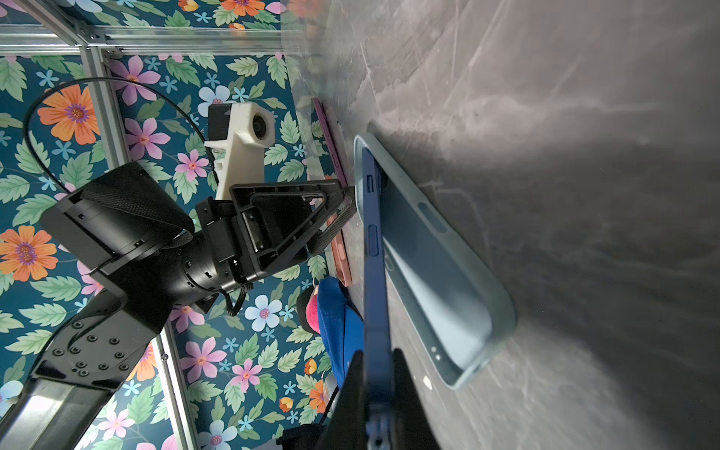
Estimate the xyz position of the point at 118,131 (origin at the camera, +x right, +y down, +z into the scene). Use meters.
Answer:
(-0.549, -0.172, 0.536)

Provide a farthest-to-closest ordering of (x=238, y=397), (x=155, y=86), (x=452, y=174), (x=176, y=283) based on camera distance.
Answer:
(x=238, y=397)
(x=155, y=86)
(x=176, y=283)
(x=452, y=174)

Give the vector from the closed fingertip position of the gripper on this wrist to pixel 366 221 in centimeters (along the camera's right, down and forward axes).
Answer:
(-0.3, -4.9, 2.4)

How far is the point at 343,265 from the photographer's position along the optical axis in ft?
1.212

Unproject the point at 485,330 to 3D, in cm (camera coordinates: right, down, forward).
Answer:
(4.6, 4.4, 10.5)

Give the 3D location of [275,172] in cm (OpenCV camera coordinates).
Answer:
(-26.6, -11.3, 67.2)

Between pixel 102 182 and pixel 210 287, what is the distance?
0.350ft

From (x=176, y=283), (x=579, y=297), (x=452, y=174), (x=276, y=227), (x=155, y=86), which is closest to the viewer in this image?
(x=579, y=297)

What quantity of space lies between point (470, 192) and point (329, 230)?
0.520 ft

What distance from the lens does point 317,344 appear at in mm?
714

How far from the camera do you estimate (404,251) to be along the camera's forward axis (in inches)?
6.55

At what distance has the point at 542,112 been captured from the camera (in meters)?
0.069

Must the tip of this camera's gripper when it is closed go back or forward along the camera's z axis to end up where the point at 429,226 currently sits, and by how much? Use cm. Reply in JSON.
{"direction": "forward", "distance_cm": 2.5}

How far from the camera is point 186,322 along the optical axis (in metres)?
0.608

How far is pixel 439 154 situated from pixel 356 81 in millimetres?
114

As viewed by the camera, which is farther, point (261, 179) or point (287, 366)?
point (287, 366)

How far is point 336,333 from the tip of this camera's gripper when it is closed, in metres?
0.310

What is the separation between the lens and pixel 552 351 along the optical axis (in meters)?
0.081

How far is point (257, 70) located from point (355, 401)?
77.3 cm

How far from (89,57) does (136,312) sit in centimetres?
62.0

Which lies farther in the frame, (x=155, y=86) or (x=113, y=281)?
(x=155, y=86)

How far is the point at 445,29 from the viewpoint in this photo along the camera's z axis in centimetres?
9.7

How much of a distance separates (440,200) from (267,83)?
70.4 cm

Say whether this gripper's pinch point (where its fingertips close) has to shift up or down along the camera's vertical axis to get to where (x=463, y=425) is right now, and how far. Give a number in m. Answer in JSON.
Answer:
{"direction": "down", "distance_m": 0.062}

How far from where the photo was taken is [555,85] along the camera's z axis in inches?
2.55

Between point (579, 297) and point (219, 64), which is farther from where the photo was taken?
point (219, 64)

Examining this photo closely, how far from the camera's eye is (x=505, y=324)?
0.300 feet
